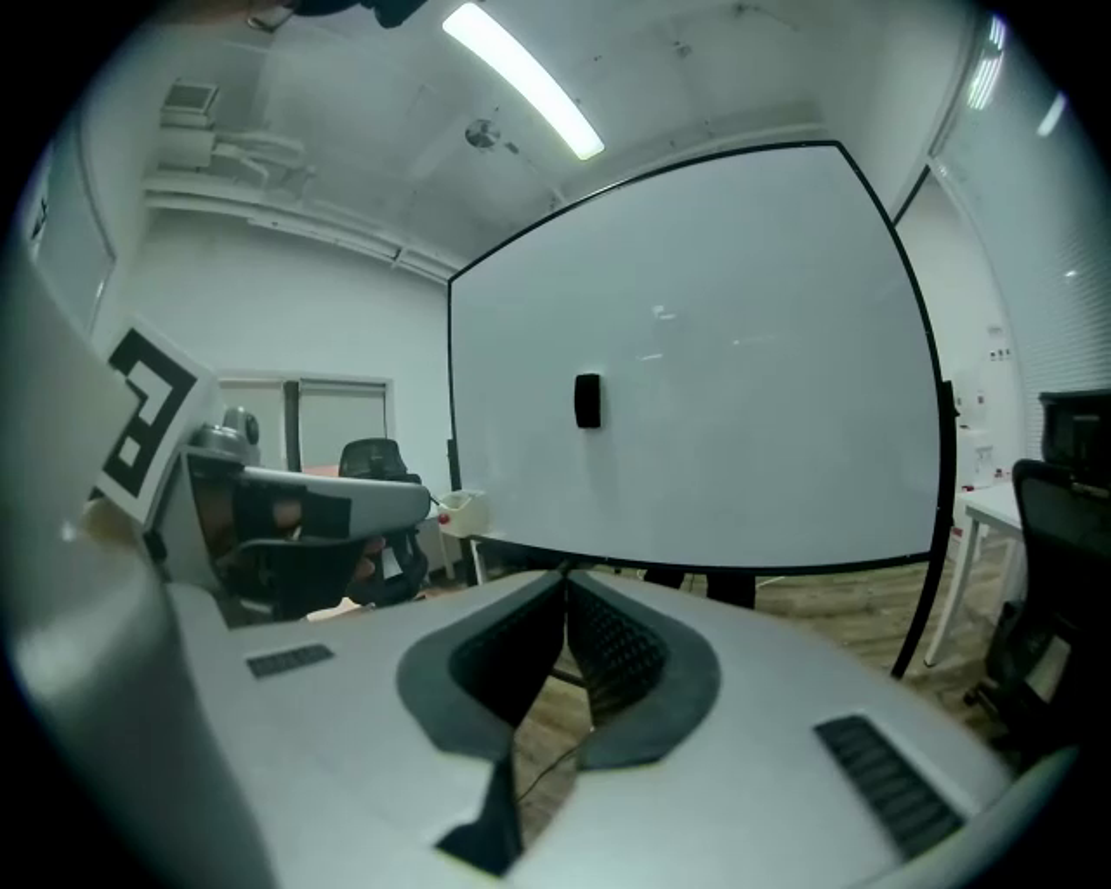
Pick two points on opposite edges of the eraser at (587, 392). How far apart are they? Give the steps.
Real span: about 10.8 cm
Endpoints: (587, 374), (587, 428)
Apparent span = 428 - 374 = 54 px
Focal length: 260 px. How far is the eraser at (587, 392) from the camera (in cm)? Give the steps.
Distance from the camera = focal length * real span / apparent span = 260 * 10.8 / 54 = 52.0 cm
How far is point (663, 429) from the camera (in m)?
0.47
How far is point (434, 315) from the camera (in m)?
2.32
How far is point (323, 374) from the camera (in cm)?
153.9
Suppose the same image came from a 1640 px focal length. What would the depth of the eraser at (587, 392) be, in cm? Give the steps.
Distance from the camera = focal length * real span / apparent span = 1640 * 10.8 / 54 = 328.0 cm
